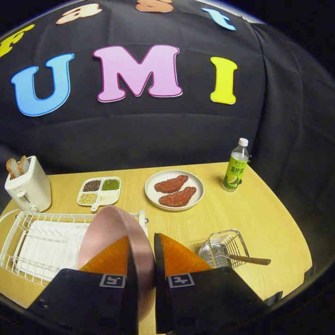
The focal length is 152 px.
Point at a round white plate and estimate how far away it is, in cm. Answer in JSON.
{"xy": [152, 194], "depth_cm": 48.9}
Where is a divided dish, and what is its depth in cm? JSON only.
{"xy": [99, 192], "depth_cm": 50.1}
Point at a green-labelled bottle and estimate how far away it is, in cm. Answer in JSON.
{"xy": [235, 166], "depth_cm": 42.4}
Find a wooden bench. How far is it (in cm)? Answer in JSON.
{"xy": [255, 218], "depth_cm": 36.6}
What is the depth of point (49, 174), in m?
0.662
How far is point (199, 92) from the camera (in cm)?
53.6
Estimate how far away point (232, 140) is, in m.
0.716
